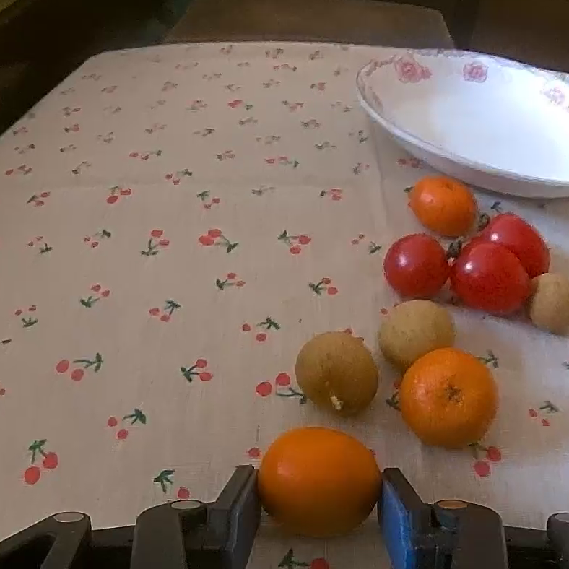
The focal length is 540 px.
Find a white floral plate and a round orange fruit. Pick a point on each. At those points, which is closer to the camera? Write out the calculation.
White floral plate: pixel (506, 127), depth ≈ 33.6 cm
Round orange fruit: pixel (318, 482), depth ≈ 13.7 cm
Depths: 13.7 < 33.6
Answer: round orange fruit
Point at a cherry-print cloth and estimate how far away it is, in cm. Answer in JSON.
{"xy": [89, 336], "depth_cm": 20.7}
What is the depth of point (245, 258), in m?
0.243
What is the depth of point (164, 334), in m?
0.212
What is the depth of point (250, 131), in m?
0.316
